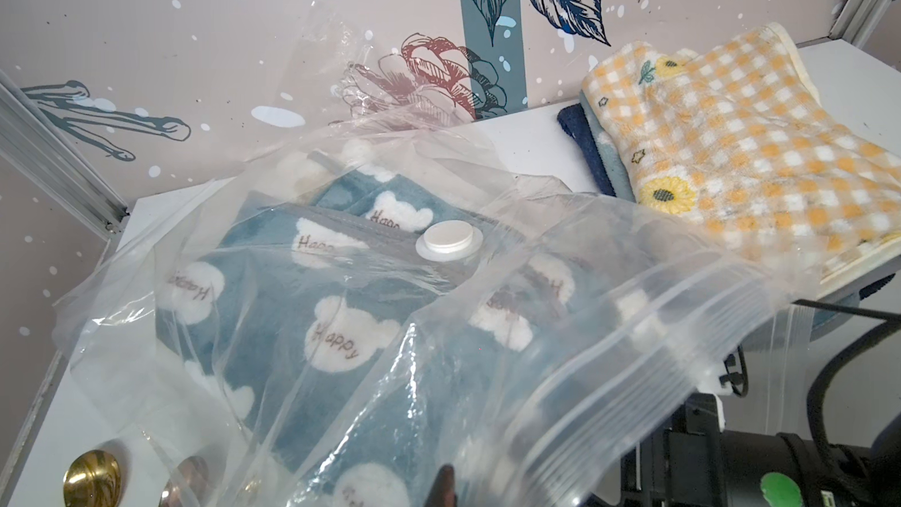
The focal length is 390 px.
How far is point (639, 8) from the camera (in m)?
0.583
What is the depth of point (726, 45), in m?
0.466
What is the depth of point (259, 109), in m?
0.533
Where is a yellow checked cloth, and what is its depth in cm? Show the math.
Pixel: (736, 155)
Opposite edges: (637, 42), (868, 270)
Apparent size = √((868 - 637)² + (270 - 42)²) = 325 px
Physical size ≈ 31.8 cm
Depth = focal length · physical size / apparent size = 390 · 31.8 / 325 = 38.2 cm
